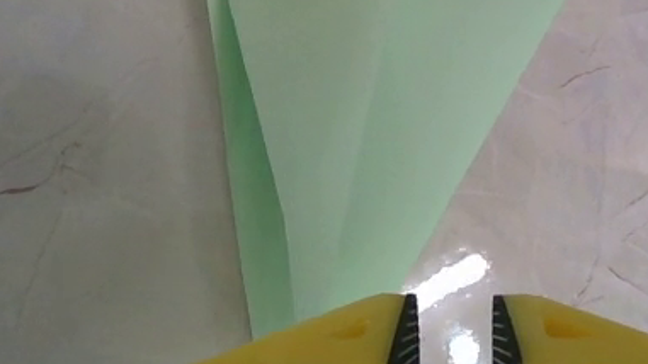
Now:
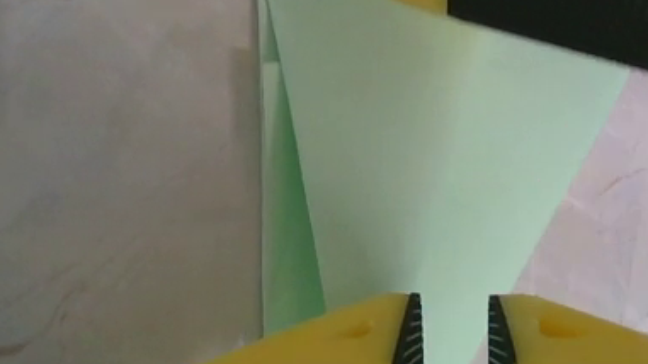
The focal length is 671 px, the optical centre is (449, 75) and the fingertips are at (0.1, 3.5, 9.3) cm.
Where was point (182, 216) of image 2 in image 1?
[151, 89]
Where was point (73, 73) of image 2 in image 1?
out of view
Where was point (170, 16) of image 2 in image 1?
out of view
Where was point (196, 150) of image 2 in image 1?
[156, 37]
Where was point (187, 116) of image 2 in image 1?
[146, 10]
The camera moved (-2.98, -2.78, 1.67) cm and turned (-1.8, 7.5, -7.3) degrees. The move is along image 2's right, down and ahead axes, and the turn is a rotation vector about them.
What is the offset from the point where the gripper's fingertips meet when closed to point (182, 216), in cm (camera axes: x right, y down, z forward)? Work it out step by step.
Same point in image 1: (151, 89)
Lens distortion: small
Corrected for the turn = (151, 89) rotated by (1.8, -7.5, 7.3) degrees = (41, 22)
Parallax in y = 22 − 216 = -194 px
Pixels from centre = 22 − 75 = -53 px
Depth = (focal length × move down − pixels from centre × move ahead) ÷ parallax = (671 × (-2.78) − (-53) × 1.67) ÷ (-194) = (-1865.38 − (-88.51)) ÷ (-194) = -1776.87 ÷ (-194) = 9.2 cm
Right of the camera = (x − centre x) × depth ÷ focal length = (182 − 449) × 9.2 ÷ 671 = -3.7 cm
Down from the camera = (y − centre y) × depth ÷ focal length = (216 − 75) × 9.2 ÷ 671 = 1.9 cm
Offset = (right, down, depth) − fingertips = (-3.7, 1.9, 9.2) − (0.1, 3.5, 9.3) = (-3.8, -1.6, -0.1) cm
Between the fingers? maybe
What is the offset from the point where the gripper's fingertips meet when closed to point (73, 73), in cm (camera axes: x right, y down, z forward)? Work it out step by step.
Same point in image 1: out of view, so can't triangulate
Depth ≈ 8.4 cm
Right of the camera = (x − centre x) × depth ÷ focal length = (73 − 449) × 8.4 ÷ 671 = -4.7 cm
Down from the camera = (y − centre y) × depth ÷ focal length = (73 − 75) × 8.4 ÷ 671 = 0.0 cm
Offset = (right, down, depth) − fingertips = (-4.7, 0.0, 8.4) − (0.1, 3.5, 9.3) = (-4.8, -3.5, -0.9) cm
Between the fingers? no
